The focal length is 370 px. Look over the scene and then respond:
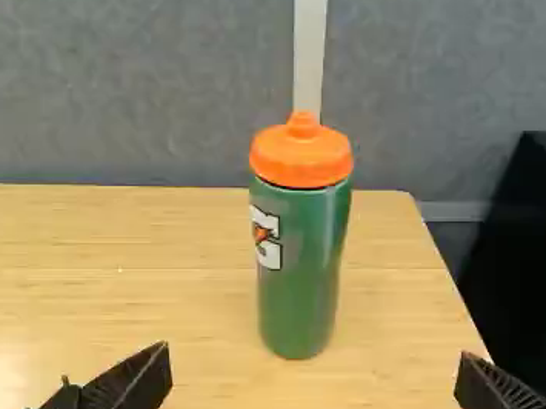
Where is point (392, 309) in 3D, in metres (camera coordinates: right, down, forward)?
(0.139, 0.121, 0.398)

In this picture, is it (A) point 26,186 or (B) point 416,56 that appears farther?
(A) point 26,186

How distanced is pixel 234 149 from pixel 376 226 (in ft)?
0.85

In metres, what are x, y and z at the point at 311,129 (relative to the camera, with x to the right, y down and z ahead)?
(0.026, -0.048, 0.255)

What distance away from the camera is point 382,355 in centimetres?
34.5

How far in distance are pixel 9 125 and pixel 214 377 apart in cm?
51.9

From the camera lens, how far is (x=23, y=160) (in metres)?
0.65

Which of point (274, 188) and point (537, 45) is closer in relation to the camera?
point (274, 188)

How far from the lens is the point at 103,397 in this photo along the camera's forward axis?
0.430 ft

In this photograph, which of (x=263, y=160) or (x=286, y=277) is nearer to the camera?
(x=263, y=160)

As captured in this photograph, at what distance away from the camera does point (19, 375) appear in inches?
13.36

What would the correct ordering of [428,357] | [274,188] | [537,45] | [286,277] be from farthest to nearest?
[537,45] → [428,357] → [286,277] → [274,188]

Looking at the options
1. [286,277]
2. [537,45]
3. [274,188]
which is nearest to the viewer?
[274,188]

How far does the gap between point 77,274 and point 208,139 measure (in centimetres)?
28.1

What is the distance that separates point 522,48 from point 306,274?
19.58 inches

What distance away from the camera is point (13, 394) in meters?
0.32

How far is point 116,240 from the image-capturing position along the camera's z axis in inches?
20.08

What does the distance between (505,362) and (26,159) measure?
0.85 metres

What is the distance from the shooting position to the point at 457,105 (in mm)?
577

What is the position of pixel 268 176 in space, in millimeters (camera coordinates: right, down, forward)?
(-2, -17, 250)

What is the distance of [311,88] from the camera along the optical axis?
57.4cm

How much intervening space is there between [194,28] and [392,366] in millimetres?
492

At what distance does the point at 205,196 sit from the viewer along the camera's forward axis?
0.61 meters
